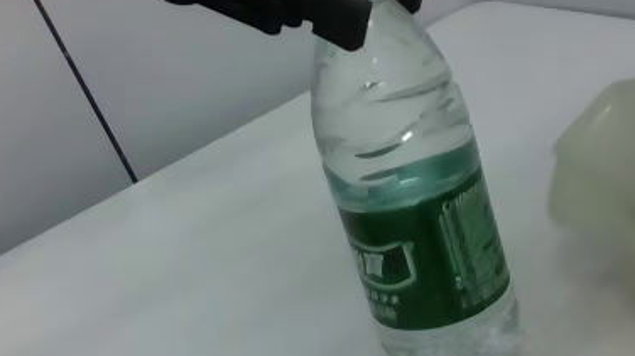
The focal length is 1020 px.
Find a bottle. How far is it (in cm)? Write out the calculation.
Position in the image: (394, 135)
Endpoints: (328, 178), (473, 138)
Apparent size = √((473 − 328)² + (178 − 138)²) = 150 px
Actual size ≈ 5.6 cm
Distance = focal length × actual size ÷ apparent size = 1020 × 5.6 ÷ 150 = 38.1 cm
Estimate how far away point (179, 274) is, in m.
0.654
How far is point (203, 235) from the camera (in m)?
0.694
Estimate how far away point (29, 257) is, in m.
0.787
